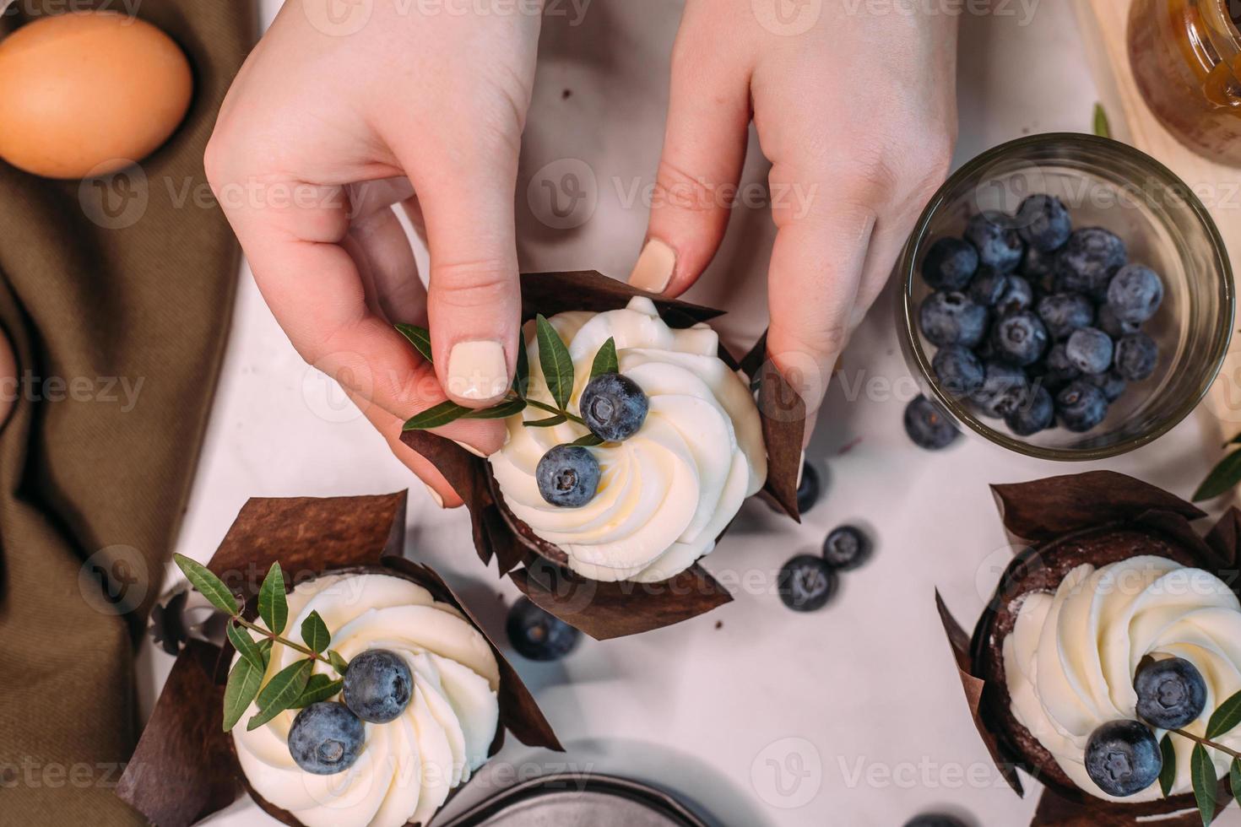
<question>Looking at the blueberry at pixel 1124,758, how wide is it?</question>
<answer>0.018 m</answer>
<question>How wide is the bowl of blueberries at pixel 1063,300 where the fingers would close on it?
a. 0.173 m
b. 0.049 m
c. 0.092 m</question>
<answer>c</answer>
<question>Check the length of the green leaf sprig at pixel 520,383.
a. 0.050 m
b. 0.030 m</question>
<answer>a</answer>
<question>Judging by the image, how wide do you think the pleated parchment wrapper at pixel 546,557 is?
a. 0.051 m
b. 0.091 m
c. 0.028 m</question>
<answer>b</answer>
